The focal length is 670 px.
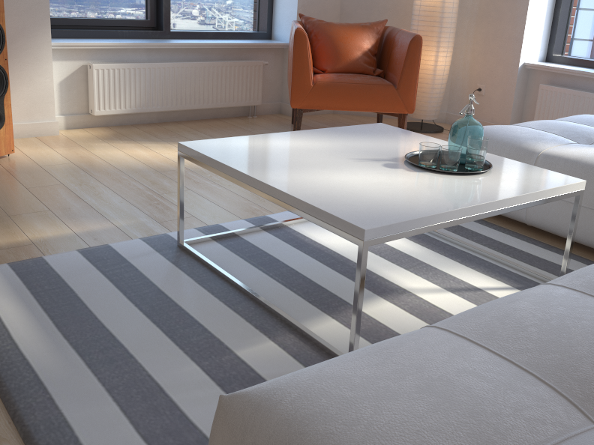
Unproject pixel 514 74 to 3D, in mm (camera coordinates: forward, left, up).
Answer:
(5094, -1689, 1148)

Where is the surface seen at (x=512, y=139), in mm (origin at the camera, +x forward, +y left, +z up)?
(3150, -1030, 396)

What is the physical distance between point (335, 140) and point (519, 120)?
300 centimetres

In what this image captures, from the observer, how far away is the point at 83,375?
1.83 metres

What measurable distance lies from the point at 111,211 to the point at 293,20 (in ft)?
8.36

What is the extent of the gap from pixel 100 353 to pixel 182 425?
0.42 m

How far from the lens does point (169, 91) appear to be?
4904 mm

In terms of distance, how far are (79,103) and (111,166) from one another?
3.52 ft

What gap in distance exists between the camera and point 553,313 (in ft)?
4.59

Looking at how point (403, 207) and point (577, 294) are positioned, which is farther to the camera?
point (403, 207)

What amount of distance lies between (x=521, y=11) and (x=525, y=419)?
14.9 feet

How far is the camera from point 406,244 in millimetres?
2893

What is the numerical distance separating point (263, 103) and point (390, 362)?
4.56 metres

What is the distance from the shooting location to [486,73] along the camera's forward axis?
17.4ft

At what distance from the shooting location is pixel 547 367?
3.98ft

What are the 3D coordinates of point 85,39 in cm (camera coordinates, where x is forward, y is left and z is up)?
(466, 149, 129)

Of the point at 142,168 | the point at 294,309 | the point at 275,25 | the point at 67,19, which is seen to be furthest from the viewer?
the point at 275,25

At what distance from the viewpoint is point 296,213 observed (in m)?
2.02

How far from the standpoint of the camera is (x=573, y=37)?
5.15 metres

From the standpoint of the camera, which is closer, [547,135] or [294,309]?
[294,309]

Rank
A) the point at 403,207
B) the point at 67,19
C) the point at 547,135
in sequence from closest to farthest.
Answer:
the point at 403,207
the point at 547,135
the point at 67,19

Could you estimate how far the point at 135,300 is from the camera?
2.26 m
